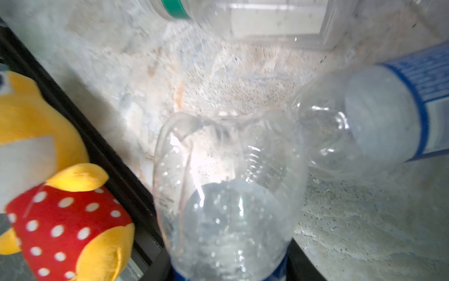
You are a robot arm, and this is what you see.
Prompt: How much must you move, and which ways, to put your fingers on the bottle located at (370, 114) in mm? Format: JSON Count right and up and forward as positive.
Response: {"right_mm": 69, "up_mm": 62, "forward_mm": 11}

